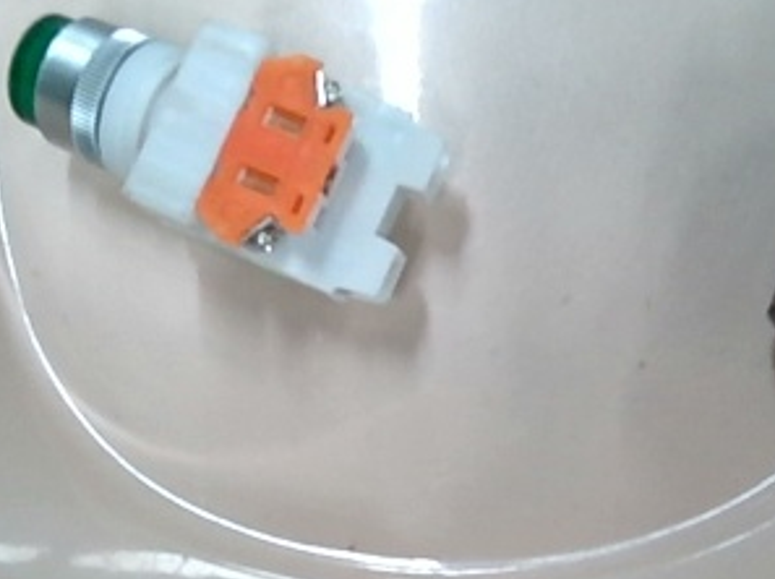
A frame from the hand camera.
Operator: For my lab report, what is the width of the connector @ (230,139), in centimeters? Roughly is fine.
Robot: 4 cm
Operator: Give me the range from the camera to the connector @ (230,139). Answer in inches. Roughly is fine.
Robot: 8 in
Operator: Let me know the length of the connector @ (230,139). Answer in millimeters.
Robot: 87 mm
